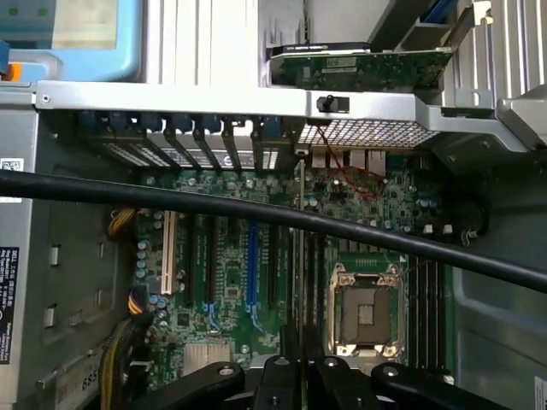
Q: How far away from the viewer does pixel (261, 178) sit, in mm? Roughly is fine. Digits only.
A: 349
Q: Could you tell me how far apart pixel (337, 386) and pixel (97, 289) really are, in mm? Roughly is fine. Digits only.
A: 244
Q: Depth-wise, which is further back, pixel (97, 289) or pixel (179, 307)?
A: pixel (179, 307)
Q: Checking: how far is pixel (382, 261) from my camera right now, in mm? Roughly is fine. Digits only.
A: 346
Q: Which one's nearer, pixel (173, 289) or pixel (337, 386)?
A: pixel (337, 386)
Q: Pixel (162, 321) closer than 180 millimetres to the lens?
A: no
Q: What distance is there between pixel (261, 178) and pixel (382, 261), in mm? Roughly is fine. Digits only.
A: 152
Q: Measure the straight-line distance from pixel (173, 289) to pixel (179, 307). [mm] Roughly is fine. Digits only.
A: 21
